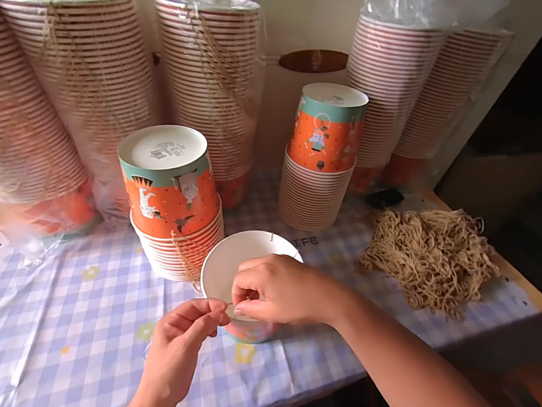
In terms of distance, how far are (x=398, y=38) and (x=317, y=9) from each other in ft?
0.93

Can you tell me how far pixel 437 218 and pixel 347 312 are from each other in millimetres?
521

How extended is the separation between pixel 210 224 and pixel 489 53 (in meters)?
0.66

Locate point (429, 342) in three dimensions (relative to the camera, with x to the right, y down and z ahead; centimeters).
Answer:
(30.8, 26.9, 49.0)

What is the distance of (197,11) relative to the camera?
356 millimetres

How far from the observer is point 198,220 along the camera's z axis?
1.439 ft

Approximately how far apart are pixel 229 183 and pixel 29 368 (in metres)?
0.47

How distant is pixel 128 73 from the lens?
395 mm

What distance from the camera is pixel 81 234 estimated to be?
1.916 ft

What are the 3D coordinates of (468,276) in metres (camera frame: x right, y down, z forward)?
(0.442, 0.164, 0.565)

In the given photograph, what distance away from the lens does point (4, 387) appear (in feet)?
1.25

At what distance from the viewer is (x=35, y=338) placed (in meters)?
0.43

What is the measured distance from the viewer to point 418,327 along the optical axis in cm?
50.6

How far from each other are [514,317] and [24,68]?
3.304ft

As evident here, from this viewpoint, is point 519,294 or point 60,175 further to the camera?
point 519,294

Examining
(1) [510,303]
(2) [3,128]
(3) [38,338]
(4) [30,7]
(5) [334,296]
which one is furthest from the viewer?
(1) [510,303]

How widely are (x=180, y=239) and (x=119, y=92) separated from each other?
0.25 metres

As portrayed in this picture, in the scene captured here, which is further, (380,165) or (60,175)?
(380,165)

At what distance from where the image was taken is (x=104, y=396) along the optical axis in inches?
15.08

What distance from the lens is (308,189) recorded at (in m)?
0.57

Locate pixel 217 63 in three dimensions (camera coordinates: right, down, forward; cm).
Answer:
(-8.6, -22.6, 40.8)

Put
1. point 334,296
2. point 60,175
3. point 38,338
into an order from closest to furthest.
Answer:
point 334,296, point 38,338, point 60,175

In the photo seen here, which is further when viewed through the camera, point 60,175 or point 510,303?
point 510,303
